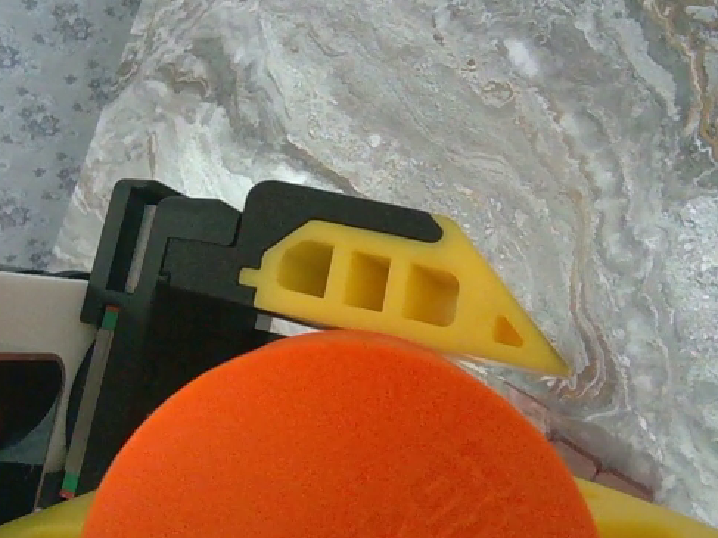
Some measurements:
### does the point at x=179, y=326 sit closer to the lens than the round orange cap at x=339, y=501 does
no

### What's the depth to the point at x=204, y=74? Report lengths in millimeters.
540

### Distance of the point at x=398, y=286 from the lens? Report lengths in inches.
4.4

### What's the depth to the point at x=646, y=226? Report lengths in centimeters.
32.4

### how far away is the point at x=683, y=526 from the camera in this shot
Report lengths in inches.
2.7

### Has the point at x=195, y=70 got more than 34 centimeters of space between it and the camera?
yes

